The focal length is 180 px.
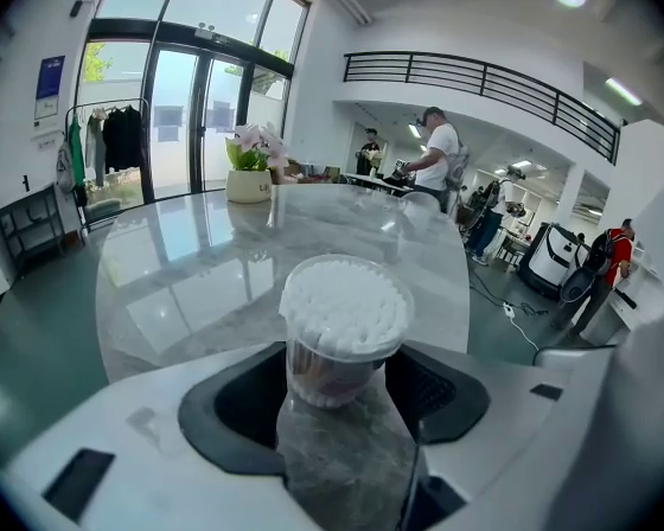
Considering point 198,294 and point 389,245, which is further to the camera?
point 389,245

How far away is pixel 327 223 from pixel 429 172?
149.2 cm

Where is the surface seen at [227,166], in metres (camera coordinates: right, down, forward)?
(-1.839, -1.705, 2.611)

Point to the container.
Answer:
[344, 320]

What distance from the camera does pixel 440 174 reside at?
129.5 centimetres

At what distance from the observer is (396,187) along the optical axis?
153.0cm

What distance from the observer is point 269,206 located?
0.407 meters

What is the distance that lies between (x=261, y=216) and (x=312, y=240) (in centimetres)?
13.9

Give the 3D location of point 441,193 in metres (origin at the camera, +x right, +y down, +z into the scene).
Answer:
(0.982, -0.634, 1.381)

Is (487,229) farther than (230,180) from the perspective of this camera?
Yes

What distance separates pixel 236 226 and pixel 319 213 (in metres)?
0.197

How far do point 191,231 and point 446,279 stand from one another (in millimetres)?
411

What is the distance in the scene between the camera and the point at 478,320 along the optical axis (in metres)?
1.237

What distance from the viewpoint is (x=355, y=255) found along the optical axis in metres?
0.266

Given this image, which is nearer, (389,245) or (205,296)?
(205,296)

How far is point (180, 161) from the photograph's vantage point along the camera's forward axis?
1973 mm

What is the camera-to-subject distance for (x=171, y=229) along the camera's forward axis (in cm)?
24.1

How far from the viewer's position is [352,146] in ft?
15.131
